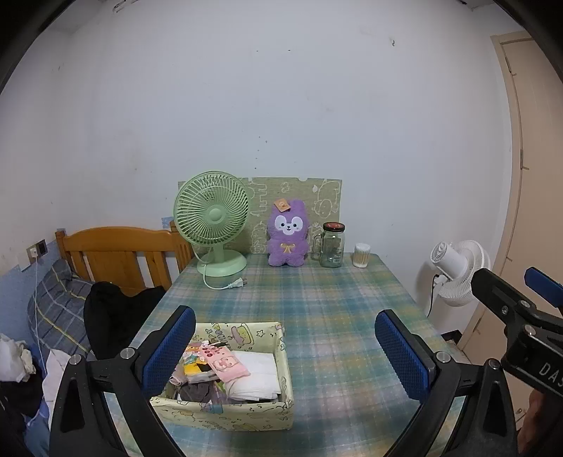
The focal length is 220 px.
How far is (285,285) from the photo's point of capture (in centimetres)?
61.8

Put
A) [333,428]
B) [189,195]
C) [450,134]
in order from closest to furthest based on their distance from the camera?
[333,428], [189,195], [450,134]

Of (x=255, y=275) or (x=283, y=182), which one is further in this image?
(x=283, y=182)

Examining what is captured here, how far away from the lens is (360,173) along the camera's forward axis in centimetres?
71.4

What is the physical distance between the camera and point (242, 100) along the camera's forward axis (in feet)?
1.98

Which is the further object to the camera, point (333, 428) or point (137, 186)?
point (137, 186)

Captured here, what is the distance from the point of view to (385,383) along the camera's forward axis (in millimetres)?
300

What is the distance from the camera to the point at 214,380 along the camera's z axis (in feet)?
0.88

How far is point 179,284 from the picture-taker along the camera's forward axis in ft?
1.99

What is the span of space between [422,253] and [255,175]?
2.580 ft

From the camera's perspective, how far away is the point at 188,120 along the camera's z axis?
62.1 centimetres

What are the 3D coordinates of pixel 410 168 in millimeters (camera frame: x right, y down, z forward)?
(490, -300, 702)

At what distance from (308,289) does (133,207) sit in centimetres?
75.3

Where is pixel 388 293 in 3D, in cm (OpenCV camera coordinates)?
(30.0, 13.7, 56.4)

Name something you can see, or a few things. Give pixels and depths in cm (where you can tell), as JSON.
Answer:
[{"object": "glass jar", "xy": [330, 246]}, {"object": "wooden bed", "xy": [120, 252], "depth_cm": 77.5}, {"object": "pink pouch", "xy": [224, 364], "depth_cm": 25.5}, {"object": "cotton-swab tub", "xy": [361, 255], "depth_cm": 70.0}, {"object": "green desk fan", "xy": [213, 225], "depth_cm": 55.4}, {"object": "purple plush bunny", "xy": [287, 233], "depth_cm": 69.4}]

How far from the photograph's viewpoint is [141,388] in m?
0.05

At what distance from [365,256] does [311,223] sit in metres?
0.23

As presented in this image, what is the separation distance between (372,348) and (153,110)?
1008 mm
